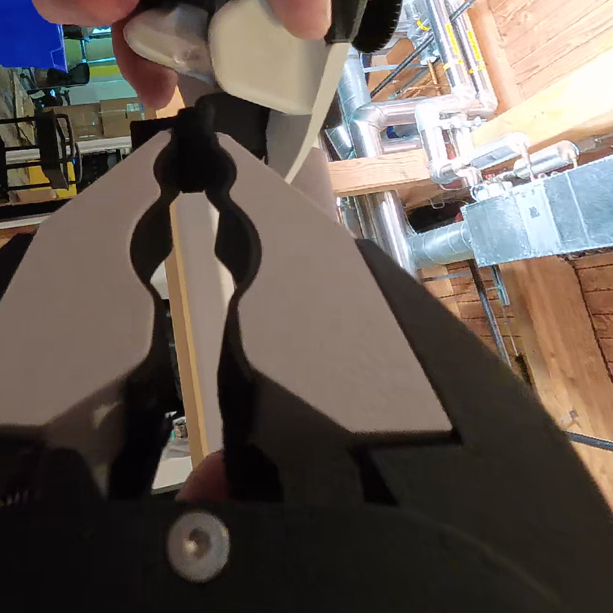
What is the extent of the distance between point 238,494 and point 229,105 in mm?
122

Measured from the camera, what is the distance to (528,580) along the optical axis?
0.06 metres

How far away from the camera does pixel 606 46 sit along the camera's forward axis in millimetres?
2866

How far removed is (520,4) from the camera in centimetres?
320.9

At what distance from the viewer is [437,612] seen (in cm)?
5.6

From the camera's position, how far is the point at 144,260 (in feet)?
0.30

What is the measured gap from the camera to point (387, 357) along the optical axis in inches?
3.18

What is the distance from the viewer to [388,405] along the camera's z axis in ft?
0.25

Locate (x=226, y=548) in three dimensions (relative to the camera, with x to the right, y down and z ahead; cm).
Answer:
(-0.9, 2.2, 5.6)

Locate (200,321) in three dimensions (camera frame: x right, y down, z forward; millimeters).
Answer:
(-61, 6, 289)

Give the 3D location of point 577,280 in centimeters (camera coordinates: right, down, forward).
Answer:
(147.9, -22.4, 345.6)

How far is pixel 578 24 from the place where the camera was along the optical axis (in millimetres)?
2947

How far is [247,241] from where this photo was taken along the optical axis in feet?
0.32
